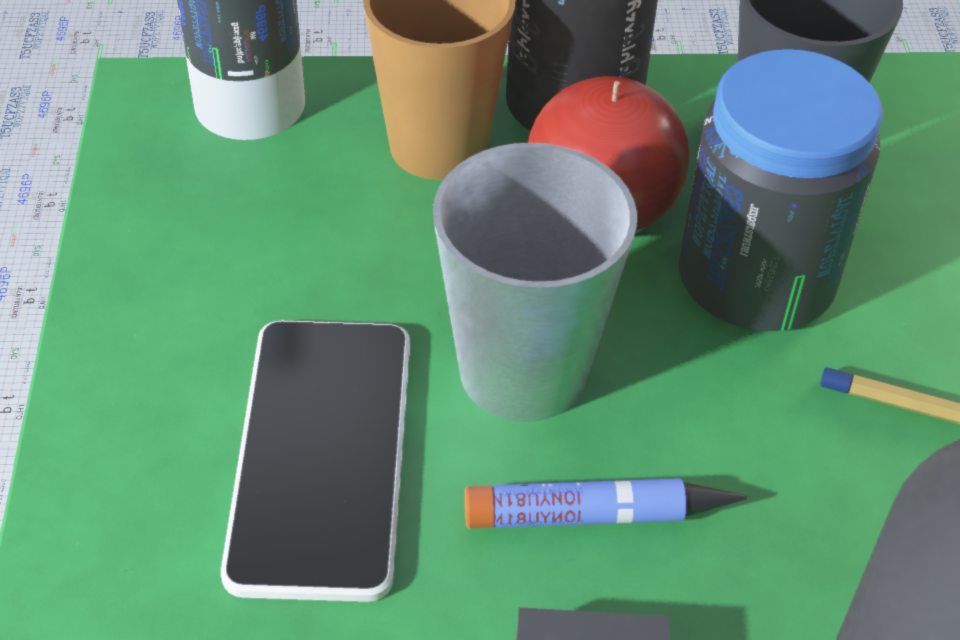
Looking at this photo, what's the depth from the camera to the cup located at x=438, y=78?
70.6 centimetres.
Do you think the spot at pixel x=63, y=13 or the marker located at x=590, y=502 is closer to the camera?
The marker located at x=590, y=502.
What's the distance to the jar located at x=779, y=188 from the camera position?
63.0 centimetres.
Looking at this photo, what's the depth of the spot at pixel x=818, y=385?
68.4 centimetres.
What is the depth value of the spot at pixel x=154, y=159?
77.3 centimetres.
